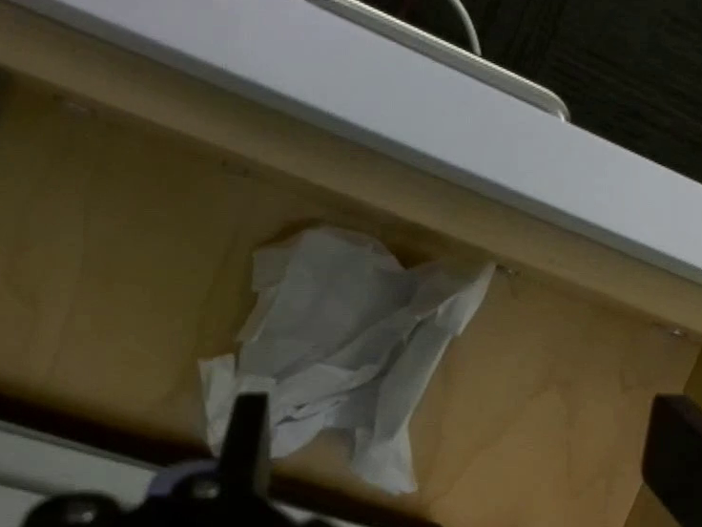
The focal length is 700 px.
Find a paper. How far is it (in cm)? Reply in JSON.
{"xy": [355, 322], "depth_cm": 24.7}
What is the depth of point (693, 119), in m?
1.053
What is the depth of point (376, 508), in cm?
28.6
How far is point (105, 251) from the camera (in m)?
0.234
